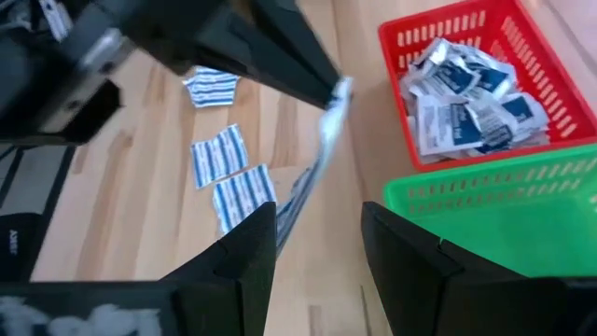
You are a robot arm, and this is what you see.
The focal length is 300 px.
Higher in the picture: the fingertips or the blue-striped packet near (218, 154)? the blue-striped packet near (218, 154)
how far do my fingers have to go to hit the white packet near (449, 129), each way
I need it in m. 0.10m to the right; 0.00m up; 0.12m forward
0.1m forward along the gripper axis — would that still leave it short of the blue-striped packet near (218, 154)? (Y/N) Y
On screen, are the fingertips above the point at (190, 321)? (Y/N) Y
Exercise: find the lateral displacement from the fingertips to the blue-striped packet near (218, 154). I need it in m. 0.10m to the left
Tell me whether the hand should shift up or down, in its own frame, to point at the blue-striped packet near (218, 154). down
